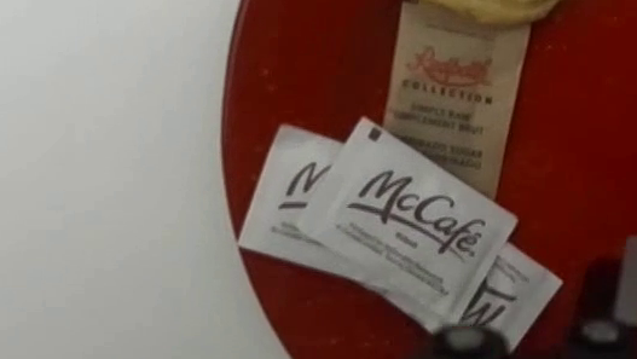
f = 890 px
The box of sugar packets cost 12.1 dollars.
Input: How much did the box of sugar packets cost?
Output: It cost 12.1 dollars.
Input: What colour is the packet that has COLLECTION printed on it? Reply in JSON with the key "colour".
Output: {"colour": "brown"}
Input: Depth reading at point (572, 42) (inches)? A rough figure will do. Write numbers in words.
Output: eleven inches
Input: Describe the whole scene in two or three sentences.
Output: A round red surface, perhaps a plate or tray, sits against a pale background and holds a few overlapping white packets and a brown one. A yellowish item is partly visible at the top edge. Dark parts, probably of the gripper, show at the bottom right.
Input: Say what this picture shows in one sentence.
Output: Some paper packets, including white ones with dark lettering and a brown one, lie on a round red surface.
